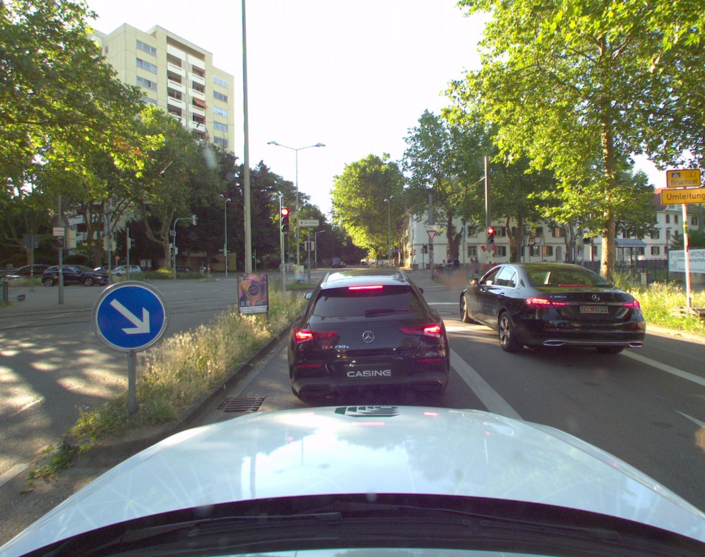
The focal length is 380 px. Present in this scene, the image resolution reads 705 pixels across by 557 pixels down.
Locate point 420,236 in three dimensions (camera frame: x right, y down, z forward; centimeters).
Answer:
(1047, -636, 5820)

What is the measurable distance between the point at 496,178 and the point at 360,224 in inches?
1306

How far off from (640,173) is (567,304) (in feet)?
187

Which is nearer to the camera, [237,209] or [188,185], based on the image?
[188,185]

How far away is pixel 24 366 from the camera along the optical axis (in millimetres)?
6359

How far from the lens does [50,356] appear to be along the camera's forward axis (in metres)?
7.07

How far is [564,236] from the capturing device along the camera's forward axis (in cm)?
6050

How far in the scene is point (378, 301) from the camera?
394 centimetres

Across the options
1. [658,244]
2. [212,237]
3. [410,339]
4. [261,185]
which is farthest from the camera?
[658,244]

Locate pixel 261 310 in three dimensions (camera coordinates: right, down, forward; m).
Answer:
(-2.01, 0.68, 8.59)

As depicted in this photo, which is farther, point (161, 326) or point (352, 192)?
point (352, 192)

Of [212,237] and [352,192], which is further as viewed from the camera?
[352,192]

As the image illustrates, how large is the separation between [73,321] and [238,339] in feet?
27.5

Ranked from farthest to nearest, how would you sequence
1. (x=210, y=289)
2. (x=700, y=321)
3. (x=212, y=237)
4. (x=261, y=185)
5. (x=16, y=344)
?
1. (x=261, y=185)
2. (x=212, y=237)
3. (x=210, y=289)
4. (x=16, y=344)
5. (x=700, y=321)

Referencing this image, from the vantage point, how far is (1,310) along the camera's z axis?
48.6ft

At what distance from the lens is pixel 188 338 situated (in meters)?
5.62

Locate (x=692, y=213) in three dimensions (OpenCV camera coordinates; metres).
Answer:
(66.99, -12.63, 73.56)

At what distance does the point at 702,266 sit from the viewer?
64.0ft

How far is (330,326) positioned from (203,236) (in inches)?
2157

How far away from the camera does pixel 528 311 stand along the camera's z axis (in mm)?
5523

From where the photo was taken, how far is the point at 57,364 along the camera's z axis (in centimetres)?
648

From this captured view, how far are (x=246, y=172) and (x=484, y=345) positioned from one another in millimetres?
6054

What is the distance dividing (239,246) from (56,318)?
46423mm
